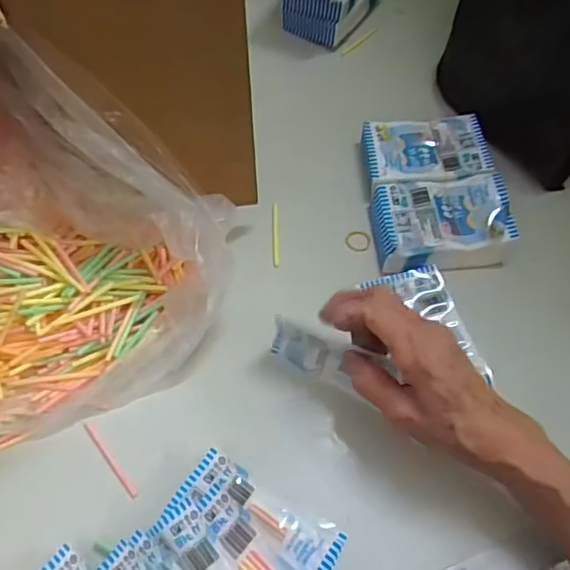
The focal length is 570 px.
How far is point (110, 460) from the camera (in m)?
0.390
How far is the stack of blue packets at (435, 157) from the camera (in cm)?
51.4
